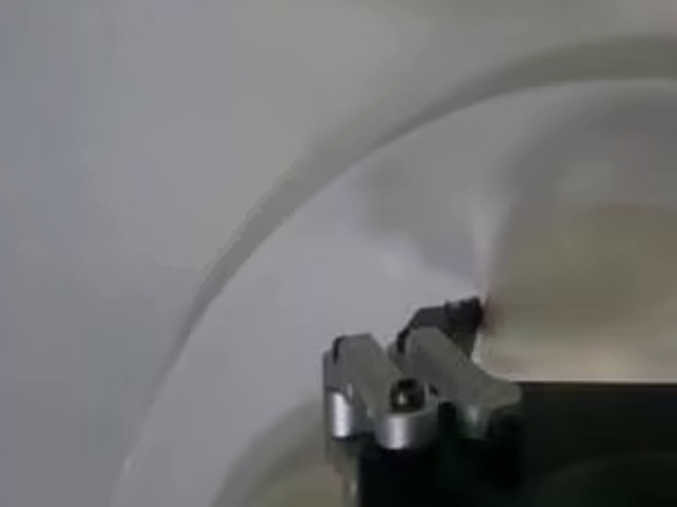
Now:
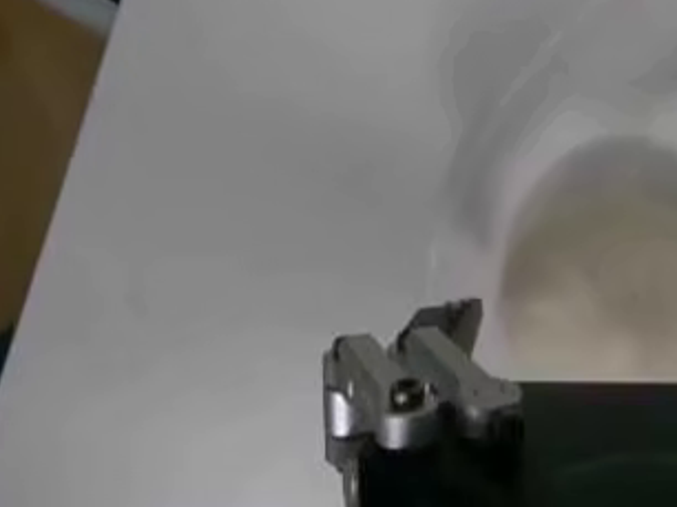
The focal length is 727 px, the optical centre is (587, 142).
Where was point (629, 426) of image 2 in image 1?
on the gripper
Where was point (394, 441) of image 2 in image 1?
on the gripper
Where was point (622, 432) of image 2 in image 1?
on the gripper
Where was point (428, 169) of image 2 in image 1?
[111, 474]
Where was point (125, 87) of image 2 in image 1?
out of view
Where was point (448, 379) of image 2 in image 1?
on the gripper
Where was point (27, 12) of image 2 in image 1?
out of view
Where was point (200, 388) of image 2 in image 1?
out of view
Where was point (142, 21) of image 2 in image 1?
out of view
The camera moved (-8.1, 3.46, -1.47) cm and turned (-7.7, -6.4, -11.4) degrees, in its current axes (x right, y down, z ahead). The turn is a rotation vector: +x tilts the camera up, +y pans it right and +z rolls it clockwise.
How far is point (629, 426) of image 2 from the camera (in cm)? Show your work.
In image 1: it moves with the camera, so can't triangulate
Depth: about 15.1 cm
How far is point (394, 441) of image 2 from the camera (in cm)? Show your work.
In image 1: it moves with the camera, so can't triangulate
Depth: about 14.2 cm
